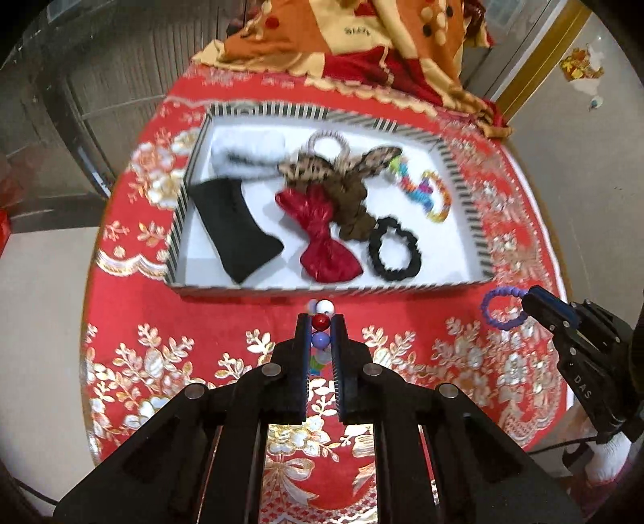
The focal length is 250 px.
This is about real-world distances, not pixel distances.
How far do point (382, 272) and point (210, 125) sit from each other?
0.855 ft

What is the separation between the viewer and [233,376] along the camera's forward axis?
7.18 inches

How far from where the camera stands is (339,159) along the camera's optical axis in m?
0.267

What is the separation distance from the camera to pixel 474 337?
24.3cm

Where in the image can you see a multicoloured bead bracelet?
[320, 322]

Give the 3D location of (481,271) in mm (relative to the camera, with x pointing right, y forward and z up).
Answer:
(193, 249, -10)

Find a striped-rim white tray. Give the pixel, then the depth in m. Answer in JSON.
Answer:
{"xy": [330, 290], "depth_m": 0.195}

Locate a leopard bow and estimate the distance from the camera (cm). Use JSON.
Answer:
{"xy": [333, 173], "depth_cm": 24.2}

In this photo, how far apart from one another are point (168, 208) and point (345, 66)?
0.396 m

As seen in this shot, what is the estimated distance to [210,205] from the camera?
193 millimetres

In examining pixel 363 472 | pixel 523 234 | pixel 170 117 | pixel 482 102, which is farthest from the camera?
pixel 482 102

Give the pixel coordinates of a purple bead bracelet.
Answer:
(502, 308)

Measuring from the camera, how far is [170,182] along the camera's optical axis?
0.231m

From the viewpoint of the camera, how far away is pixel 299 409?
0.064 meters

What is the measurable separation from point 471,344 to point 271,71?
522 millimetres

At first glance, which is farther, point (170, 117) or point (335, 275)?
point (170, 117)

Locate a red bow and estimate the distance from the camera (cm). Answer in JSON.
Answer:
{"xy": [322, 238], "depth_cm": 21.8}

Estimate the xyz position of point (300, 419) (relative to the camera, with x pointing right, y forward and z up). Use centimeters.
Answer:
(-0.5, 6.3, -4.6)

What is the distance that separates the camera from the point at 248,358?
19.1cm

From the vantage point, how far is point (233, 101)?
11.81 inches

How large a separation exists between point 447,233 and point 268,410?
0.293 m

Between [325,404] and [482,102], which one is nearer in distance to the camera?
[325,404]

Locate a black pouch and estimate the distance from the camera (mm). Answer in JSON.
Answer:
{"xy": [236, 231], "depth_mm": 189}
